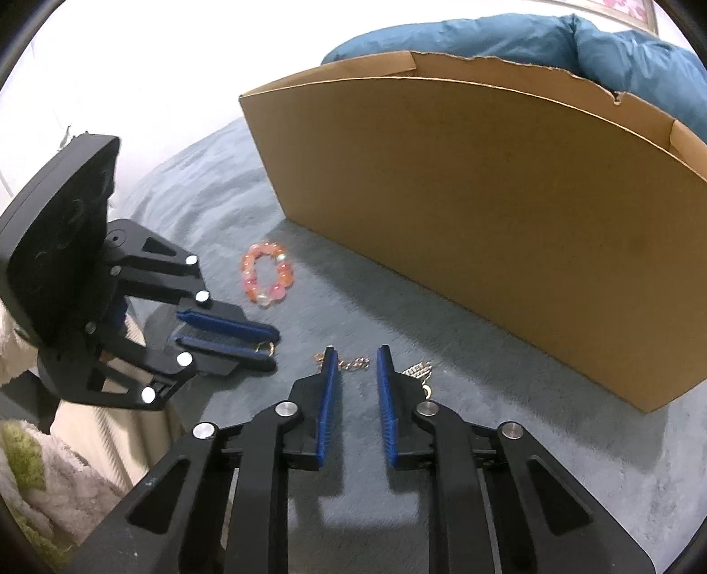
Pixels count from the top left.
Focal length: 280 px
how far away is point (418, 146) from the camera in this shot 8.6 cm, roughly.
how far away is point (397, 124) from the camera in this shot 8.5 cm, roughly.
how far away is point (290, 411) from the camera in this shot 7.7 cm, roughly.
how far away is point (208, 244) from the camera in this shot 22.5 cm, roughly.
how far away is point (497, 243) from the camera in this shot 9.3 cm, roughly.
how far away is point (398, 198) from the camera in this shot 11.5 cm, roughly.
